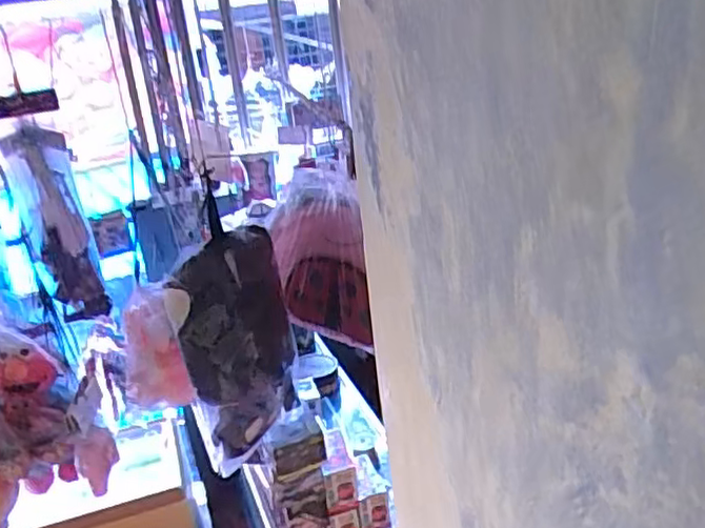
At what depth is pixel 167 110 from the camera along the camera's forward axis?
2.596 m

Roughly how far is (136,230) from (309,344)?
2.821ft

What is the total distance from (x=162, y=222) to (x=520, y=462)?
258.2cm

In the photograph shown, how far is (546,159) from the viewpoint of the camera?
9.26 inches

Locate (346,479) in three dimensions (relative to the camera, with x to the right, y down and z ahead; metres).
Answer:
(-0.016, 0.599, 1.910)

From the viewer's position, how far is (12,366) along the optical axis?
1313 millimetres

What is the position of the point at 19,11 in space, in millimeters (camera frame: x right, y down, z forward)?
(-1164, -885, 2398)

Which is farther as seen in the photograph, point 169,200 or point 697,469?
point 169,200

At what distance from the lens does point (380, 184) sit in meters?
0.394

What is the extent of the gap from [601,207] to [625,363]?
0.051 metres

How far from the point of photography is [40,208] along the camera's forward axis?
65.78 inches

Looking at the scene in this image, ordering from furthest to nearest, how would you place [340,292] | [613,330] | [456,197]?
[340,292] → [456,197] → [613,330]

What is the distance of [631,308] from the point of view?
209mm

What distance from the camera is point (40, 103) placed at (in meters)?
1.476

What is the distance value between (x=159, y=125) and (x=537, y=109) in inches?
102.42

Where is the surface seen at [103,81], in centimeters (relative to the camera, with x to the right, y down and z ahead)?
(-94.0, -68.9, 259.0)

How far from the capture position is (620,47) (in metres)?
0.188

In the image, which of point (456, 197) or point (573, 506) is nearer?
point (573, 506)

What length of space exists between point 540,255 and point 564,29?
80mm

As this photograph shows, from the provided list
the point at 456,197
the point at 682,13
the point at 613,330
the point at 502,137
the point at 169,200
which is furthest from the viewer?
the point at 169,200

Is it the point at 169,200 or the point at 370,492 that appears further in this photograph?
the point at 169,200

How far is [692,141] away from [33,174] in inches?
67.01

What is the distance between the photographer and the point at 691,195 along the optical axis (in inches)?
6.97
